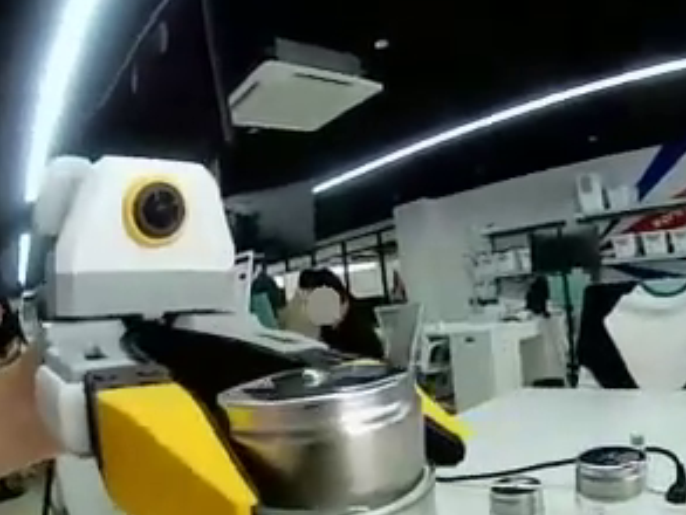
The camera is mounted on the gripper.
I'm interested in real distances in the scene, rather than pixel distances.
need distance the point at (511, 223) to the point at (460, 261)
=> 78.1 centimeters
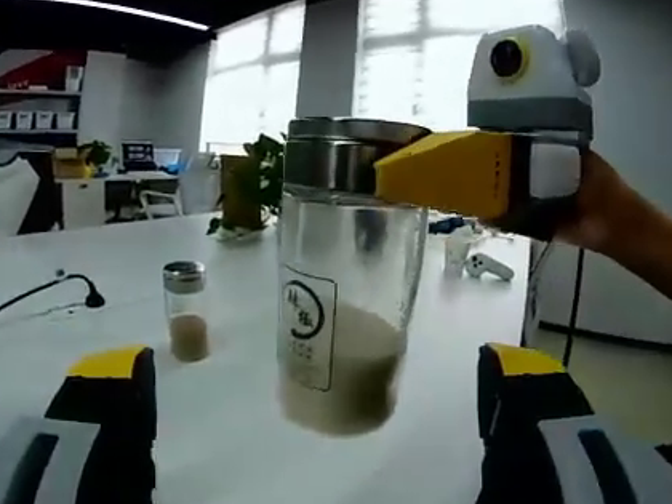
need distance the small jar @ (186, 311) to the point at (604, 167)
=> 42.8 centimeters
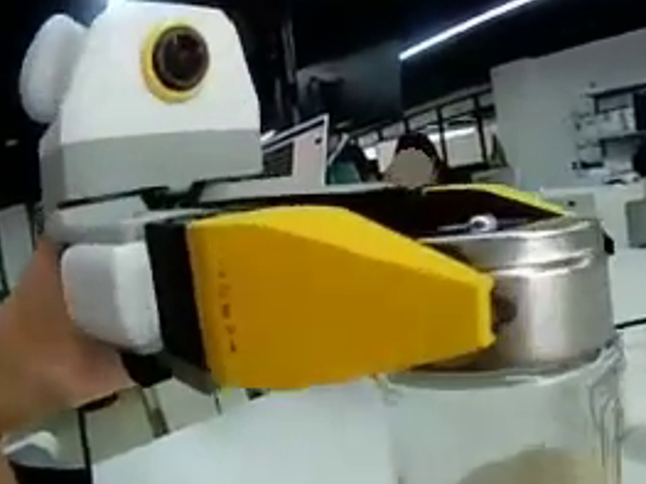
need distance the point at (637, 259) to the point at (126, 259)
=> 112.0 centimeters
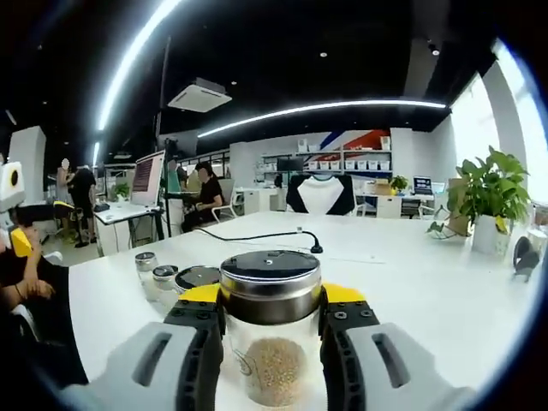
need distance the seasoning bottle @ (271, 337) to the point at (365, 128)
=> 571.2 centimeters
